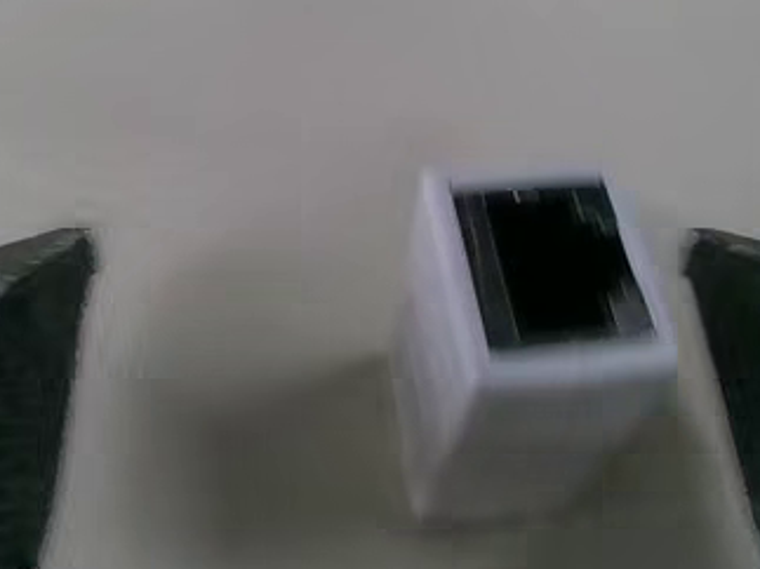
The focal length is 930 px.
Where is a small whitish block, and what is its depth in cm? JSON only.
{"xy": [532, 356], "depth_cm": 8.0}
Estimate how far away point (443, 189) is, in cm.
8.9
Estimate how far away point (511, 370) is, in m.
0.079
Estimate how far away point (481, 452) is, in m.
0.086
